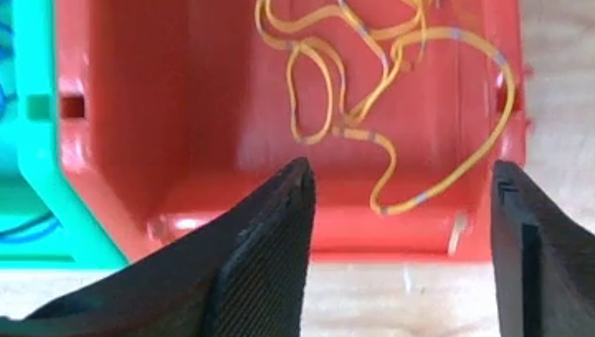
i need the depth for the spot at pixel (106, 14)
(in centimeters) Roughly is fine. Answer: 20
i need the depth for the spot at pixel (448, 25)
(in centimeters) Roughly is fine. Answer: 25
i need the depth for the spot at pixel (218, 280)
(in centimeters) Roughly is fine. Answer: 9
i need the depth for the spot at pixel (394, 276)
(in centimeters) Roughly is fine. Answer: 27
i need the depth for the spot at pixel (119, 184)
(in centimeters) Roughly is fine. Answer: 21
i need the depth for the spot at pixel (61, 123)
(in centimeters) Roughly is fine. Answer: 20
